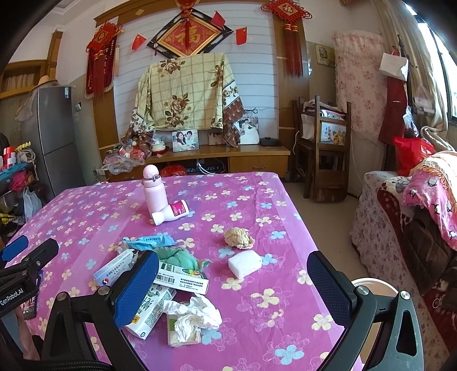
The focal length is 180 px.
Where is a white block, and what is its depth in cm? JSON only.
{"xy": [245, 263], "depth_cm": 32.6}
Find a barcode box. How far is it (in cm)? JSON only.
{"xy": [172, 276], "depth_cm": 26.1}
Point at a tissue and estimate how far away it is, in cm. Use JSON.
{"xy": [200, 313], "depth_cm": 21.1}
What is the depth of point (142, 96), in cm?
128.0
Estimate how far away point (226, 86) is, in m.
1.291
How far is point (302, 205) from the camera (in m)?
1.405
